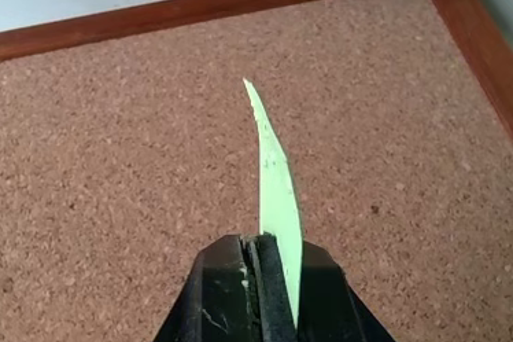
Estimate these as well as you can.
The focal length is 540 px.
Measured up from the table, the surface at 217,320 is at 97 millimeters.
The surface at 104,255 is 0 millimeters above the table.
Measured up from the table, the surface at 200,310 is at 96 millimeters.
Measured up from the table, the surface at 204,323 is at 97 millimeters.
